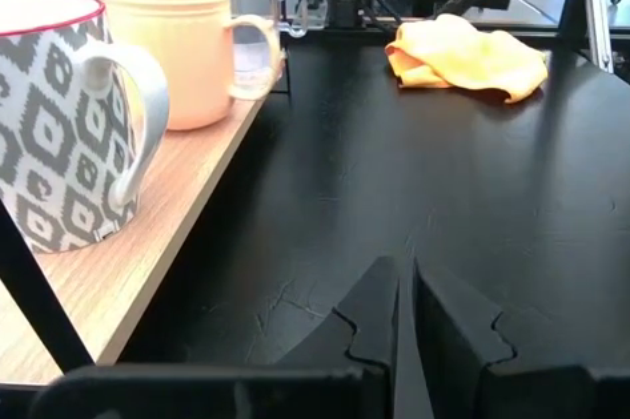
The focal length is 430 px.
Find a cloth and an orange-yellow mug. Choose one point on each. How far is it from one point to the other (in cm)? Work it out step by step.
Cloth: at (444, 55), depth: about 54.1 cm
Orange-yellow mug: at (168, 13), depth: about 25.2 cm
Offset across the image: about 22.8 cm
Depth offset = 54.1 - 25.2 = 28.9 cm
Total distance = sqrt(offset across the image^2 + depth offset^2) = sqrt(22.8^2 + 28.9^2) = 36.8 cm
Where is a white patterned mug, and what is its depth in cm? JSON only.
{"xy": [29, 81], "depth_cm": 14.0}
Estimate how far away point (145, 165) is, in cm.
18.1
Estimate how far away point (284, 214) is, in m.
0.315
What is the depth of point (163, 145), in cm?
26.4
